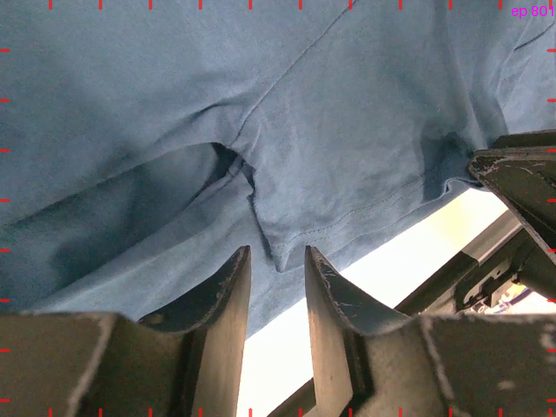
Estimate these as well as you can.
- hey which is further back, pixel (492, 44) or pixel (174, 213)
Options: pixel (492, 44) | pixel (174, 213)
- pixel (492, 44)
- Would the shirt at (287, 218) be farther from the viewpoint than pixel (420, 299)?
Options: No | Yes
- No
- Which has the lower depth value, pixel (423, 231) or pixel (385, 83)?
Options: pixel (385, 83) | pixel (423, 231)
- pixel (385, 83)
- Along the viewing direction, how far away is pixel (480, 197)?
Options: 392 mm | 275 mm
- 275 mm
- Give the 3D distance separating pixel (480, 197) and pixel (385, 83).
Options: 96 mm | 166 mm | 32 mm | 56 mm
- 166 mm
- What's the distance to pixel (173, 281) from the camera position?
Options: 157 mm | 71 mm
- 157 mm
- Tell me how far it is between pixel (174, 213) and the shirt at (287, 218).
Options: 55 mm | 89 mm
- 55 mm
